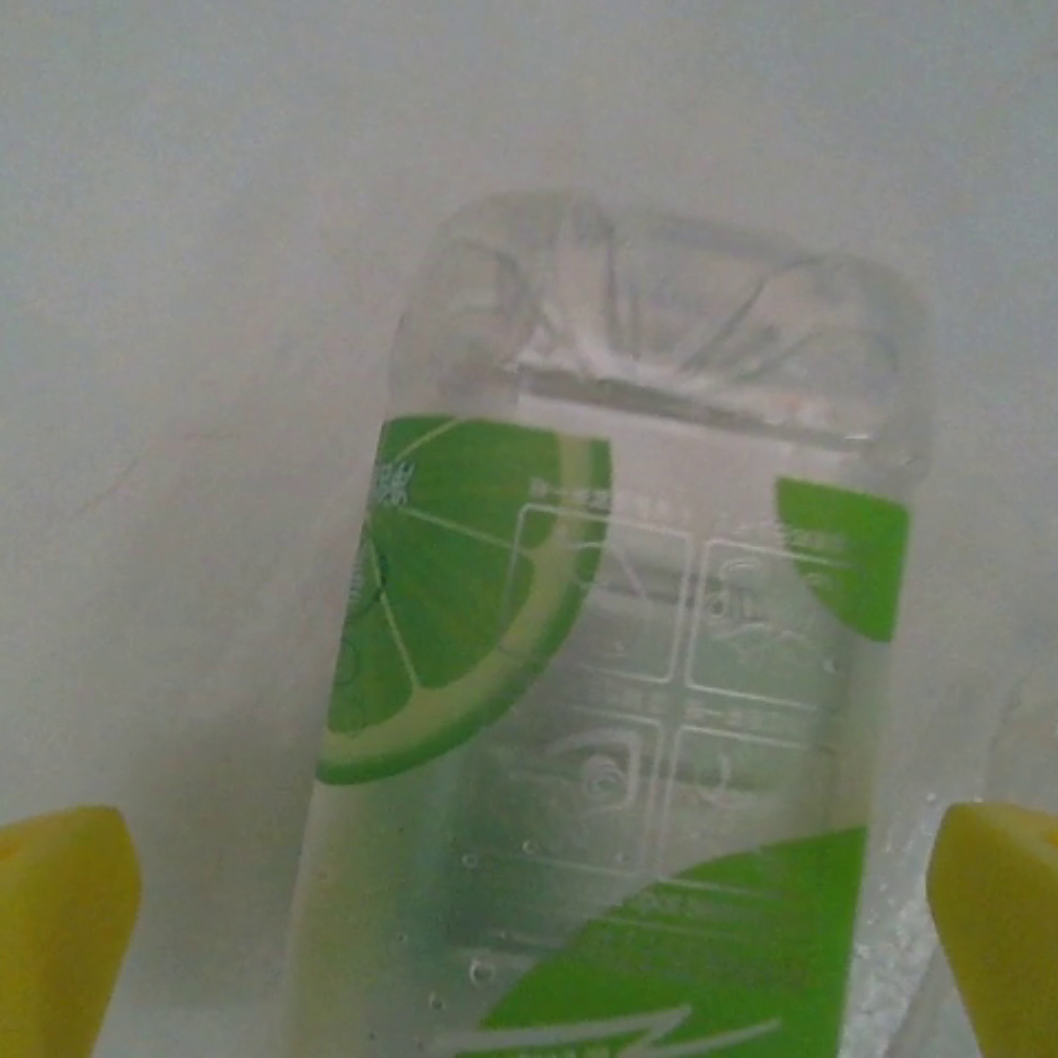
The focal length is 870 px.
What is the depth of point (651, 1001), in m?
0.073
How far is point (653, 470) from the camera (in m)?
0.079
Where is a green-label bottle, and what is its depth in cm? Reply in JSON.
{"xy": [627, 728], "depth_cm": 7.5}
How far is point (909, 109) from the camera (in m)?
0.147
